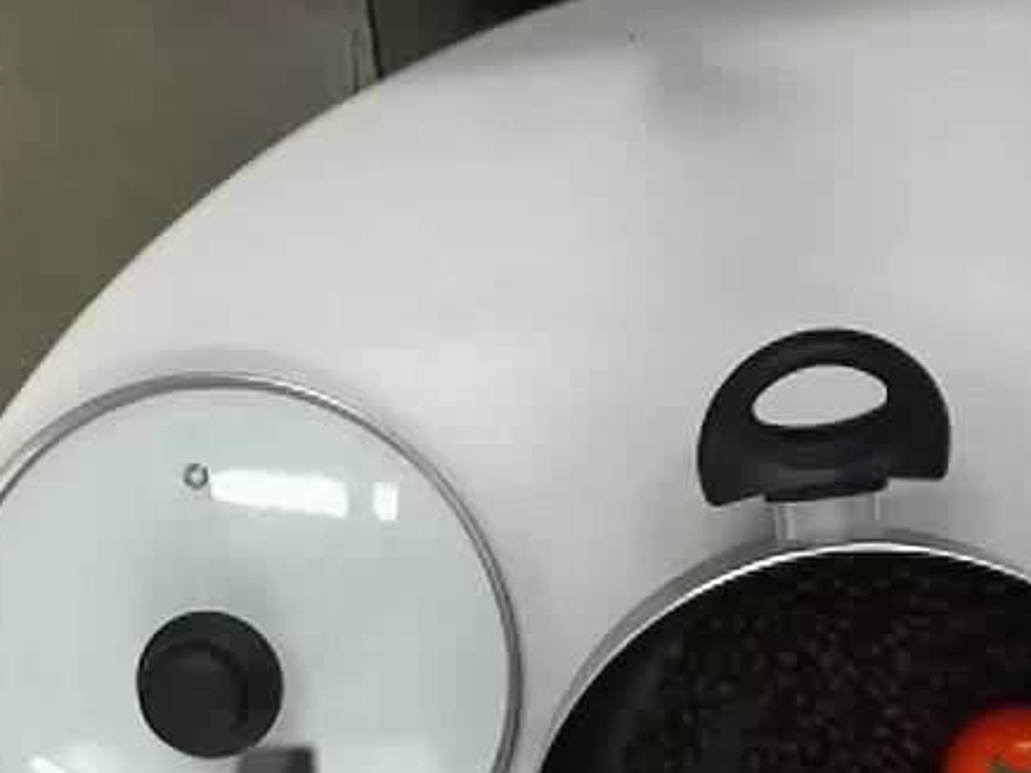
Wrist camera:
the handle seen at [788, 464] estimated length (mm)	81
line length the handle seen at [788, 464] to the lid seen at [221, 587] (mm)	267
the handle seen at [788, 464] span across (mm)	56
